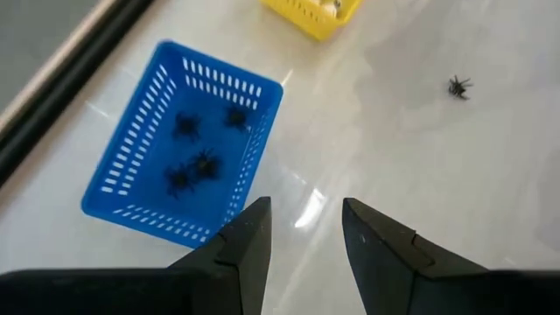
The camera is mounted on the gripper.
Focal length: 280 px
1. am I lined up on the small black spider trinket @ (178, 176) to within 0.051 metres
no
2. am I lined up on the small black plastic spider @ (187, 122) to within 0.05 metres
no
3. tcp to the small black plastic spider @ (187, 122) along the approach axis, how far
0.182 metres
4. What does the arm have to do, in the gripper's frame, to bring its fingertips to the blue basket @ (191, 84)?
0.103 metres to the left, then 0.030 metres up, then 0.197 metres forward
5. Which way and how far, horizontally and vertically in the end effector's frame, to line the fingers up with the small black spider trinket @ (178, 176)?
0.111 metres to the left, then 0.052 metres down
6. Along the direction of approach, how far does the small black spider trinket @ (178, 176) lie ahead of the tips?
0.155 metres
